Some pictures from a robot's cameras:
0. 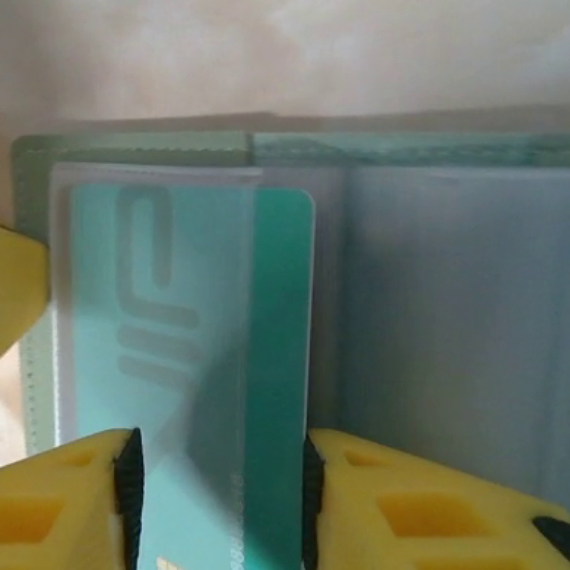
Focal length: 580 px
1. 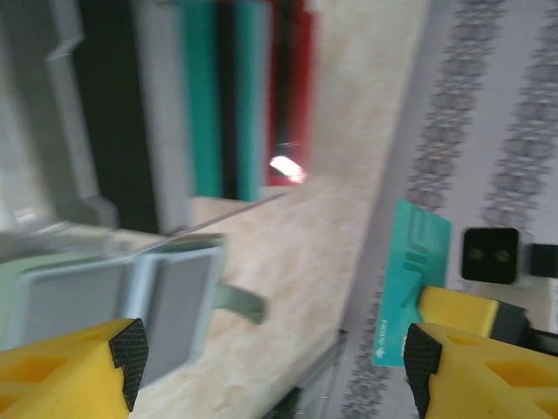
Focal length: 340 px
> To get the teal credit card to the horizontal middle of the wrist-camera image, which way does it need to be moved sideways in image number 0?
right
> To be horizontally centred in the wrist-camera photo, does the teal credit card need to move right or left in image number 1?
left
